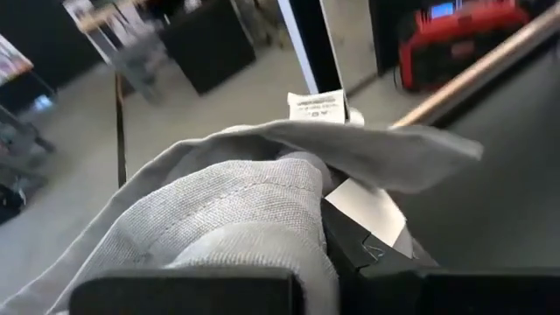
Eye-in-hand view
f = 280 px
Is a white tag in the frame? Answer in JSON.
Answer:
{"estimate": true}
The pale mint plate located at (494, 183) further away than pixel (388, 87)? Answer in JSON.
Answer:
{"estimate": null}
